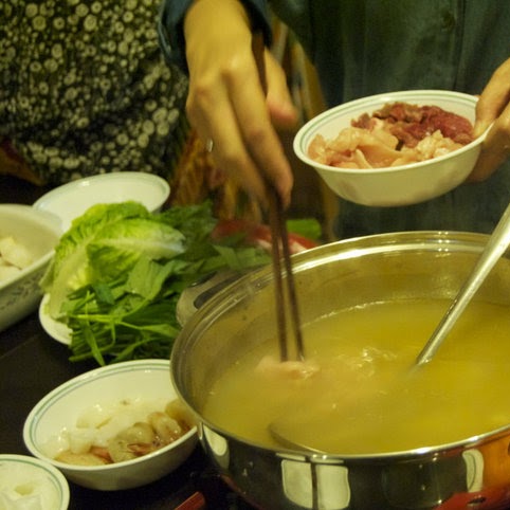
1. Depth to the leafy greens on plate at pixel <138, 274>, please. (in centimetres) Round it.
~122 centimetres
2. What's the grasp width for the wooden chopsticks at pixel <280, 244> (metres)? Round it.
~0.01 metres
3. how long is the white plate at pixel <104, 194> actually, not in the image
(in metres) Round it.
~0.16 metres
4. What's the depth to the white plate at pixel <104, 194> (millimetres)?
~1552 millimetres
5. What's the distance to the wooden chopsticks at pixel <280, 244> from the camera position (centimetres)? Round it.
~101 centimetres
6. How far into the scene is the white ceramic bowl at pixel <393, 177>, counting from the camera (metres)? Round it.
~0.94 metres
